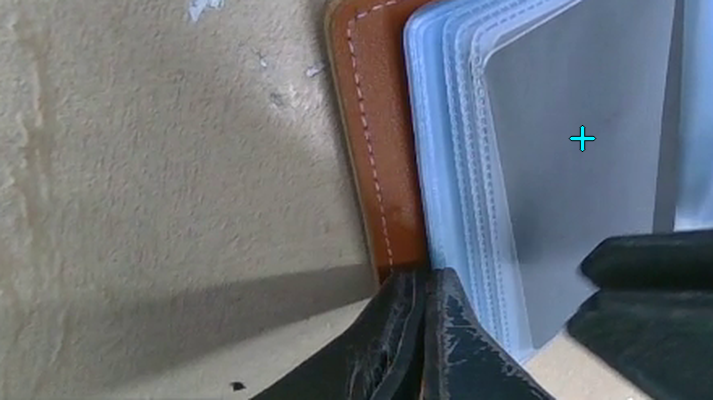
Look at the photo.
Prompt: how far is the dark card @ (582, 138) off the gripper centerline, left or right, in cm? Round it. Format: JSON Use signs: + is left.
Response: {"left_cm": -3}

